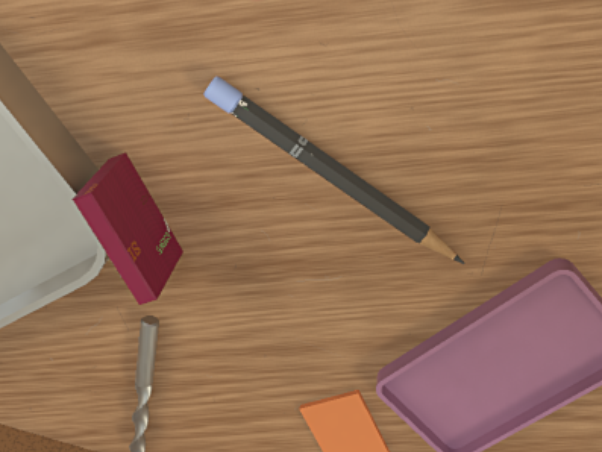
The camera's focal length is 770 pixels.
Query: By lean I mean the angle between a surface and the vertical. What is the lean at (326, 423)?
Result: About 90 deg.
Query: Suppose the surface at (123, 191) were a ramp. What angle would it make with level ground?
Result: About 90 deg.
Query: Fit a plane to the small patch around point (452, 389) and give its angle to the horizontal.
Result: About 0 deg.
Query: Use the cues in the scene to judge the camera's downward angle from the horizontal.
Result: About 61 deg.
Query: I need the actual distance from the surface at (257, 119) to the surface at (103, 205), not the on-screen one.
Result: About 0.07 metres.
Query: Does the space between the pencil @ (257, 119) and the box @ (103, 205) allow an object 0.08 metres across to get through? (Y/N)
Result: N.
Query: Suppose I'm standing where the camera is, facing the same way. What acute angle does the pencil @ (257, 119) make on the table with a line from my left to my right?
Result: About 34 deg.
